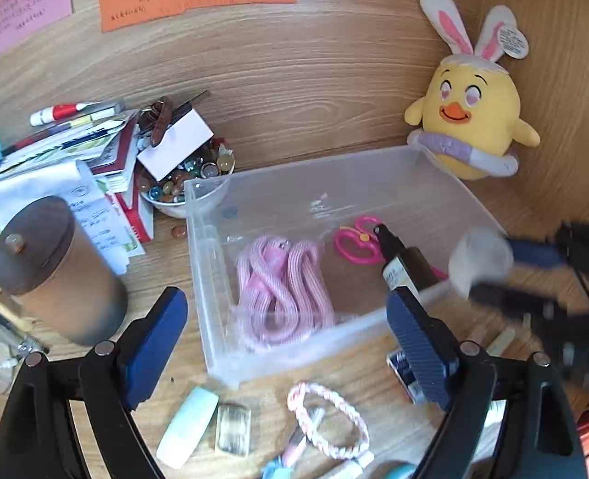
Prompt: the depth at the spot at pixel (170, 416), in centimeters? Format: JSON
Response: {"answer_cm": 17.4}

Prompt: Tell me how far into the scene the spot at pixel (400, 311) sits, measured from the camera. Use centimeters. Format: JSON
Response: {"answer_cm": 10.0}

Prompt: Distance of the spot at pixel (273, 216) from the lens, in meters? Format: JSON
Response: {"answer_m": 0.290}

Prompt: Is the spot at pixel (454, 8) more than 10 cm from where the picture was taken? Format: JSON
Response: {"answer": true}

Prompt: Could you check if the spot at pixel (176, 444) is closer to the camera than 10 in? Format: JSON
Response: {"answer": true}

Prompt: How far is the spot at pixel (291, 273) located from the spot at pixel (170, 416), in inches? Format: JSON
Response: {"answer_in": 6.2}

